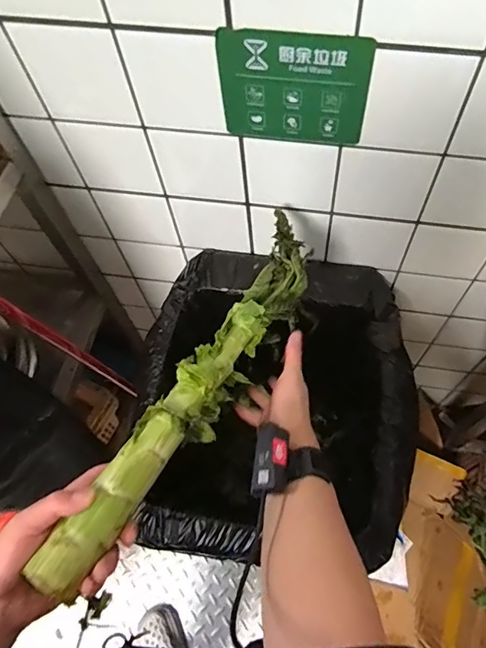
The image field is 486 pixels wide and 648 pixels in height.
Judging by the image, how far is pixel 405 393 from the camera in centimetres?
83.1

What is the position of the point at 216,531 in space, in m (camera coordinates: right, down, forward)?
(-0.040, 0.330, 0.740)

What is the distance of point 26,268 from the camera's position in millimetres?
1166

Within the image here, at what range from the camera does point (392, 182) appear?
2.283 feet

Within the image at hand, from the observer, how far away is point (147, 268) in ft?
3.566

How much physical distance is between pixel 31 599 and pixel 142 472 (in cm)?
12.9

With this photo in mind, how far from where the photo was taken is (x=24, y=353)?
36.93 inches

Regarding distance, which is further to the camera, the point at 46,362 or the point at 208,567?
the point at 208,567

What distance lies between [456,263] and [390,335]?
188mm

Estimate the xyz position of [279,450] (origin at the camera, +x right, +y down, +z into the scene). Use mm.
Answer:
(39, 130, 473)

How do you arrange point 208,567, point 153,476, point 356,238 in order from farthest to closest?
point 208,567, point 356,238, point 153,476

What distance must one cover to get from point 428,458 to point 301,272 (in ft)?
2.907

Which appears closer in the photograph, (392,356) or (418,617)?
(392,356)

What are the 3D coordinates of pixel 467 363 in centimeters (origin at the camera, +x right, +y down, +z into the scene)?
(60.6, 10.5, 118.7)

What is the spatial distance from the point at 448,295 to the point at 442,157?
38.0 centimetres

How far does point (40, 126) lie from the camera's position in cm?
75.6

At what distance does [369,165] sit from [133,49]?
36.5 cm

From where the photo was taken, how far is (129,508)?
1.406 feet

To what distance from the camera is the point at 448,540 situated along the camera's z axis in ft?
3.823

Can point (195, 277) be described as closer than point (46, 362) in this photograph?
Yes

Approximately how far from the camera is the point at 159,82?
0.633m

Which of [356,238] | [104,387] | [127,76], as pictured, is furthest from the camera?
[104,387]

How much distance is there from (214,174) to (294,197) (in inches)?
8.49
